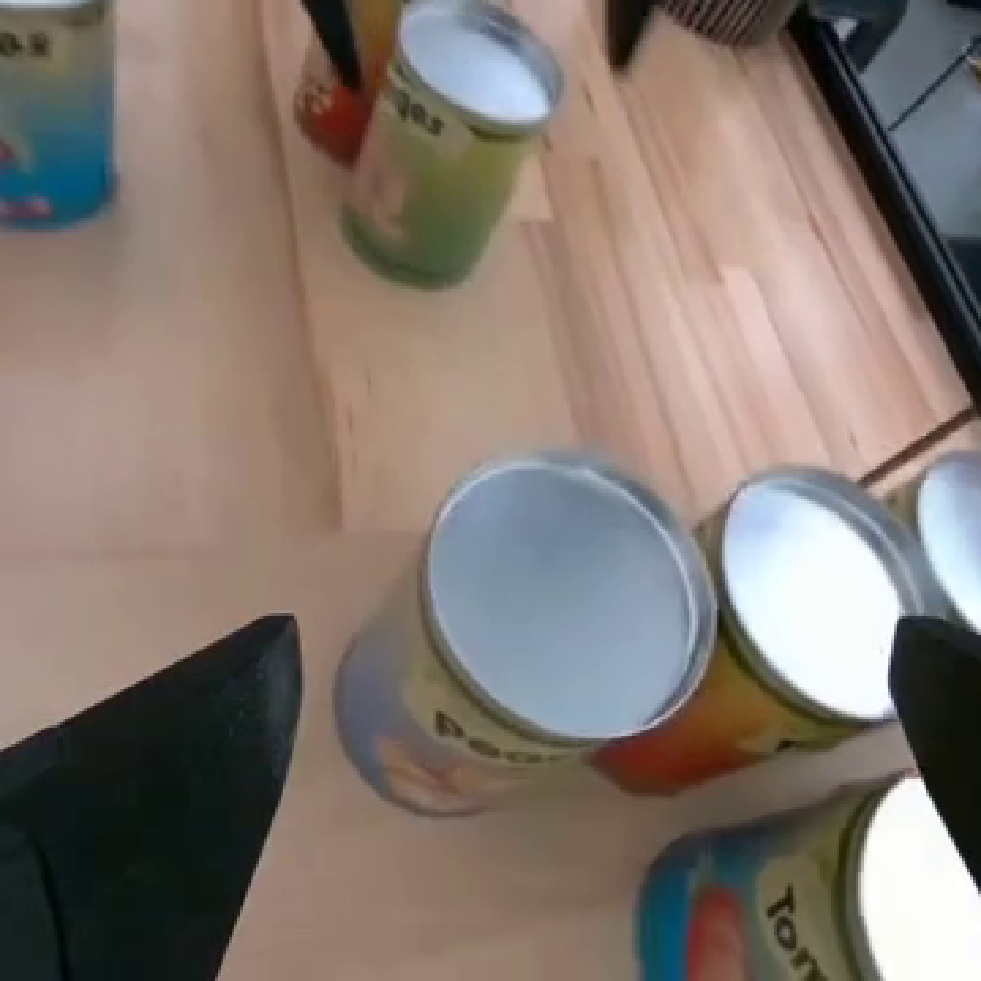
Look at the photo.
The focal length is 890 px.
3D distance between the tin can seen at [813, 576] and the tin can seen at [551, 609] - 0.074 metres
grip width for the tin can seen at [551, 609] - 0.062 metres
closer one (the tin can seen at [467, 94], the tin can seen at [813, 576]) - The tin can seen at [813, 576]
